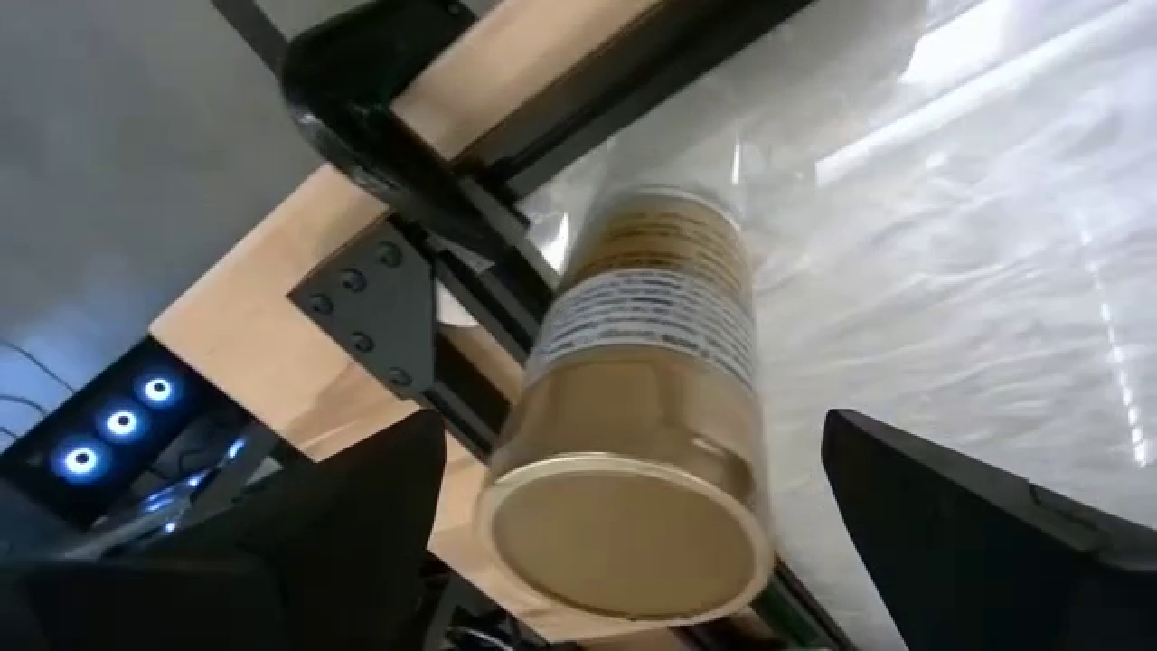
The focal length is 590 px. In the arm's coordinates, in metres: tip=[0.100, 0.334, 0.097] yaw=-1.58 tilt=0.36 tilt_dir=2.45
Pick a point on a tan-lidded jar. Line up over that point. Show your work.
Tan-lidded jar: pixel (620, 518)
Where the gripper would land: (637, 433)
Offset right in the image ≈ -0.001 m
Offset up in the image ≈ -0.012 m
Image right, in the arm's axes = (cos(yaw), sin(yaw)) = (cos(-1.58), sin(-1.58)) = (-0.009, -1.000)
Image up, in the arm's axes = (-sin(yaw), cos(yaw)) = (1.000, -0.009)
Move = offset right * image right + offset up * image up = -0.001 * (-0.009, -1.000) + (-0.012) * (1.000, -0.009) = (-0.012, 0.001) m
Target = tip + move = (0.100, 0.334) + (-0.012, 0.001) = (0.088, 0.335) m
Distance to move = sqrt((-0.012)^2 + 0.001^2) = 0.012 m
Lined up to begin with (within 0.02 m)? 0.012 < 0.02, so yes
